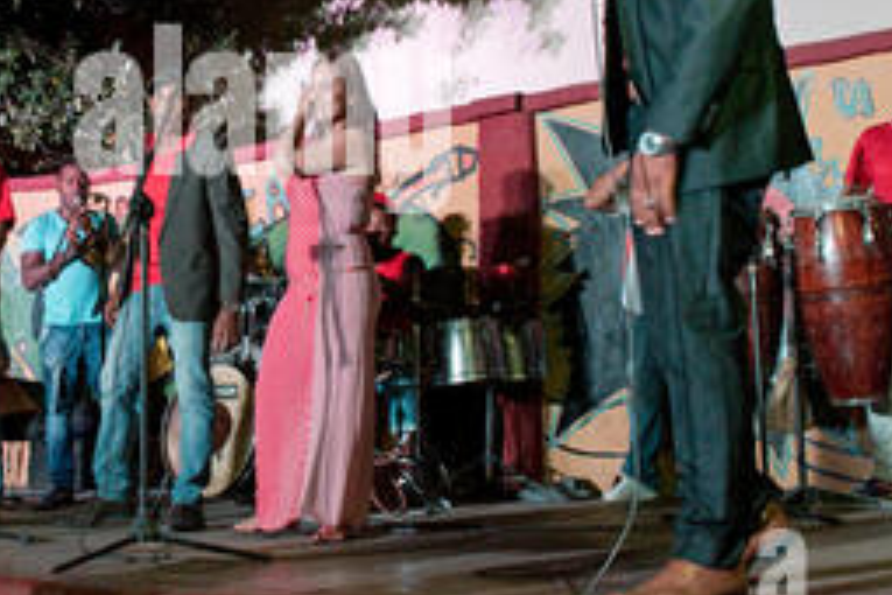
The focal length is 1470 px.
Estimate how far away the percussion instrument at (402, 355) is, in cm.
881.2
